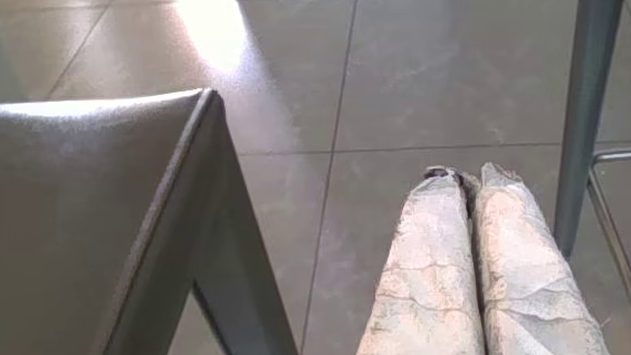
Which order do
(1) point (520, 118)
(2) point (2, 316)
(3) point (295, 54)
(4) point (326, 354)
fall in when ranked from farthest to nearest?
(3) point (295, 54) → (1) point (520, 118) → (4) point (326, 354) → (2) point (2, 316)

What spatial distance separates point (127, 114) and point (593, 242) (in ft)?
2.770

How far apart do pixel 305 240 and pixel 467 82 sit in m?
0.511

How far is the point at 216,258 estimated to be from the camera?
1.388 feet

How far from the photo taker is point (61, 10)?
1.886m

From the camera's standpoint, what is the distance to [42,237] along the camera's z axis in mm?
320

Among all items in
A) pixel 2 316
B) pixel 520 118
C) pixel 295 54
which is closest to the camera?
pixel 2 316

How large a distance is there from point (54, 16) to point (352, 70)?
806 millimetres

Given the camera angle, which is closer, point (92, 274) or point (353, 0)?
point (92, 274)

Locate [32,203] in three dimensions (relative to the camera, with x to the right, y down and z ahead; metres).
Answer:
(-0.124, 0.012, 0.339)

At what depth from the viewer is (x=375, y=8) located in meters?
1.708

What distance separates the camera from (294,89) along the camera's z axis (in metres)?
1.481

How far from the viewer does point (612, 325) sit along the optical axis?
0.948 meters

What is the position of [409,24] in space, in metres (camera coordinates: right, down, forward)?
(0.215, -0.342, 1.634)

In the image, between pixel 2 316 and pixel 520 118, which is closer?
pixel 2 316

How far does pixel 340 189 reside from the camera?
122.9 centimetres

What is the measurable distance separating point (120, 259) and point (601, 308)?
0.841 meters

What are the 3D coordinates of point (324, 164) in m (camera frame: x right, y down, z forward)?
(0.020, -0.022, 1.283)

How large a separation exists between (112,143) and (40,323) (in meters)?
0.112

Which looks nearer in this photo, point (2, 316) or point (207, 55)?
point (2, 316)

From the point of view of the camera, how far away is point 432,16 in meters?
1.648

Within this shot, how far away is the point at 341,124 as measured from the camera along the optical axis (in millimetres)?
1371

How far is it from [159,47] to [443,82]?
65.6 centimetres
